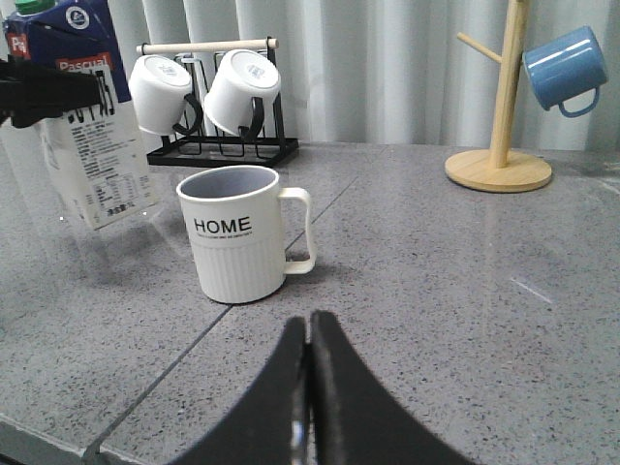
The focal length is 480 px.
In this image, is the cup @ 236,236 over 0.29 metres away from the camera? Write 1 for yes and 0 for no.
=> 1
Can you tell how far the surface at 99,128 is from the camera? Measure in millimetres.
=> 418 millimetres
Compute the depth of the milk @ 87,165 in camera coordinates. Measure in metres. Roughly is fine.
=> 0.42 metres
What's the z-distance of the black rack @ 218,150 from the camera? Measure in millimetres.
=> 794 millimetres
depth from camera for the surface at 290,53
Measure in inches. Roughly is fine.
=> 31 inches
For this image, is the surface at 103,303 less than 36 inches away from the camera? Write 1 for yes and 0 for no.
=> 1
